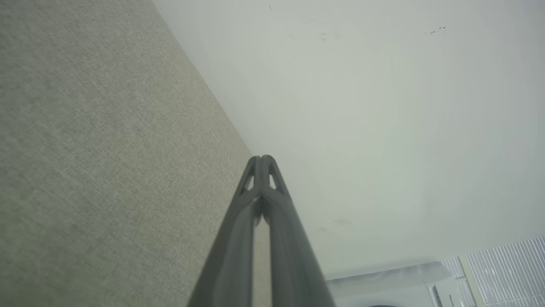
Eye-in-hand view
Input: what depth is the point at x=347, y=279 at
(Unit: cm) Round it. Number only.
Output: 120
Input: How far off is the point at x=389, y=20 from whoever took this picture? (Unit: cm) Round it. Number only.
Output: 48
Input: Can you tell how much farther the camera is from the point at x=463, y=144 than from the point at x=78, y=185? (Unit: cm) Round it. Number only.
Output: 54
